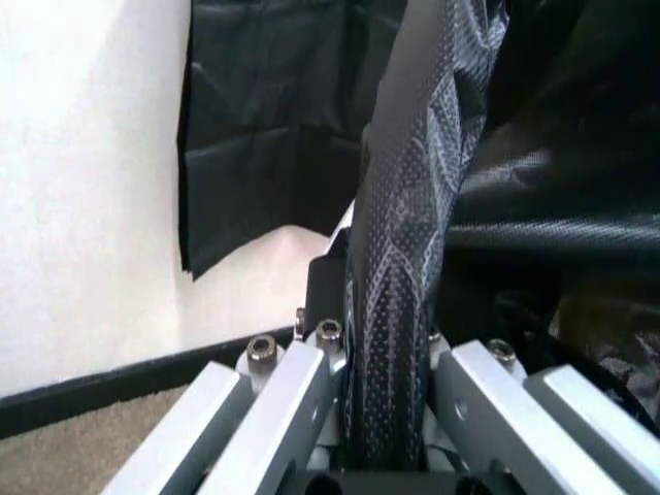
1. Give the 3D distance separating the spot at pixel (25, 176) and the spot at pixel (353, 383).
I'd say 370 millimeters.
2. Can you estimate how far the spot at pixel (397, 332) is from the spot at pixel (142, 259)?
I get 400 millimeters.
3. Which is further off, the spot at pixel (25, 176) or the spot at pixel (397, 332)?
The spot at pixel (25, 176) is further.
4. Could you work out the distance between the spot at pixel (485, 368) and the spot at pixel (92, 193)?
Estimated: 391 millimeters.
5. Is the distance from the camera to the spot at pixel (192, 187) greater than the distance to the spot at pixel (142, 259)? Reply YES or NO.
NO
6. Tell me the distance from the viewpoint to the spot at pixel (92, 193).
About 342 millimeters.
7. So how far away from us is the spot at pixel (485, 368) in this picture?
It's about 76 millimeters away.
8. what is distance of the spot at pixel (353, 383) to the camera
Depth: 89 millimeters.
